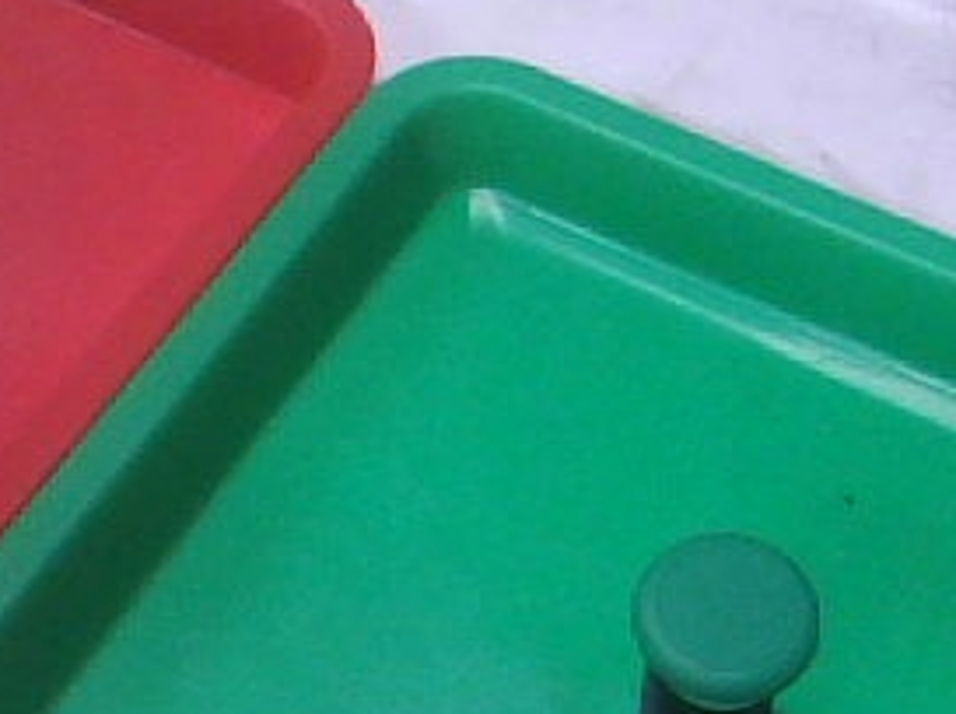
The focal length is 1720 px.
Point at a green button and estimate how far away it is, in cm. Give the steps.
Pixel: (726, 610)
Edge pixels: (646, 660), (806, 580)
Apparent size = √((806 - 646)² + (660 - 580)²) = 179 px
Physical size ≈ 3.7 cm
Depth = focal length · physical size / apparent size = 1720 · 3.7 / 179 = 35.6 cm
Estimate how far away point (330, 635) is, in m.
0.42
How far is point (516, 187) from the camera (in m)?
0.49
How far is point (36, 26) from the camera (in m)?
0.52
